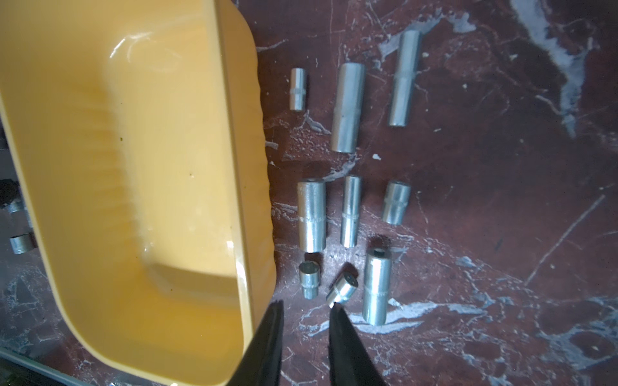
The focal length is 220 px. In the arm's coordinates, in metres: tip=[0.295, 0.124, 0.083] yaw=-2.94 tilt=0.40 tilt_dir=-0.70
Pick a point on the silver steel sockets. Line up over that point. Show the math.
Silver steel sockets: pixel (348, 107)
Going straight down, the gripper lands at: (330, 245)
Offset right in the image ≈ 0.011 m
Offset up in the image ≈ 0.091 m
Image right, in the arm's axes = (cos(yaw), sin(yaw)) = (cos(-2.94), sin(-2.94)) = (-0.980, -0.200)
Image up, in the arm's axes = (-sin(yaw), cos(yaw)) = (0.200, -0.980)
Move = offset right × image right + offset up × image up = 0.011 × (-0.980, -0.200) + 0.091 × (0.200, -0.980) = (0.007, -0.091) m
Target = tip + move = (0.295, 0.124) + (0.007, -0.091) = (0.302, 0.033) m
Distance to move = √(0.007² + (-0.091)²) = 0.091 m
Lined up already (within 0.02 m)? 0.091 ≥ 0.02, so no
